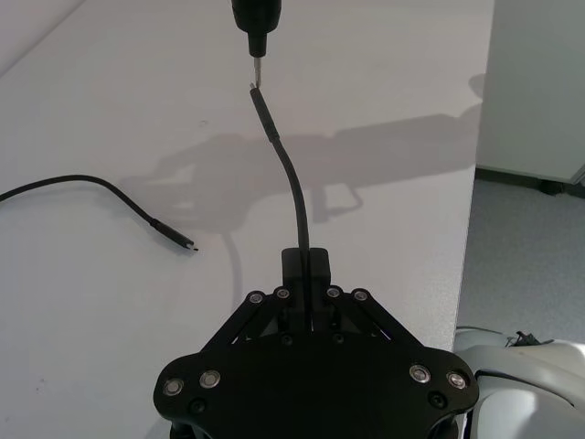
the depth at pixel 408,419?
roughly 9.0 centimeters
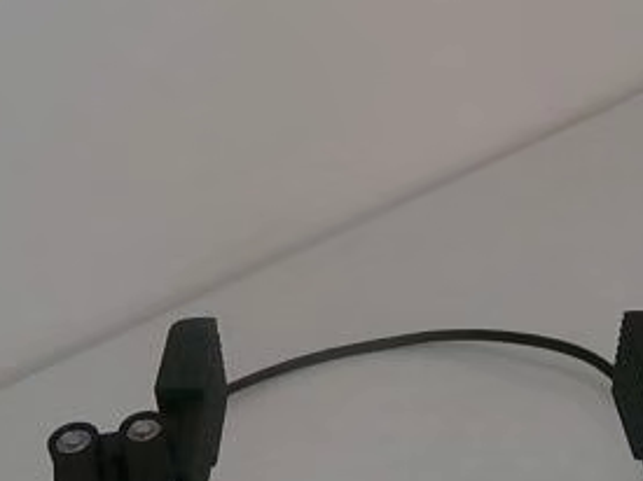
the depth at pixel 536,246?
roughly 42.1 centimeters
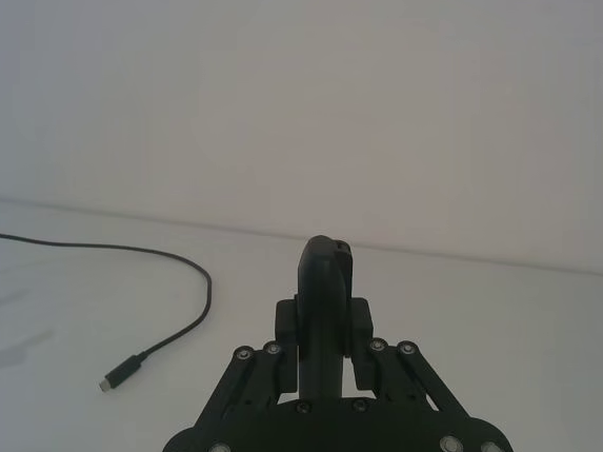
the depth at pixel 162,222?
roughly 54.9 centimeters
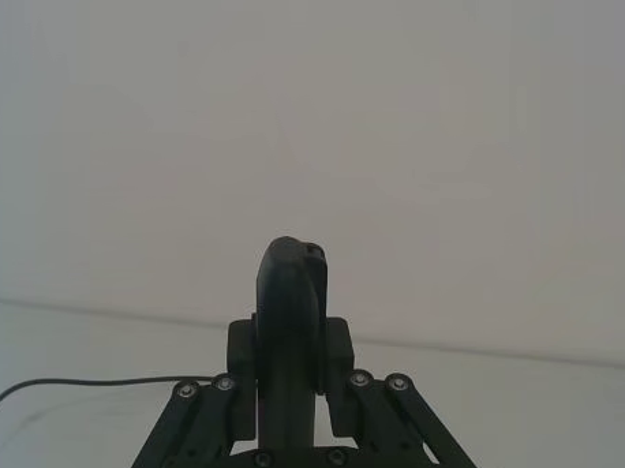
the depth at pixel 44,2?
roughly 59.4 centimeters
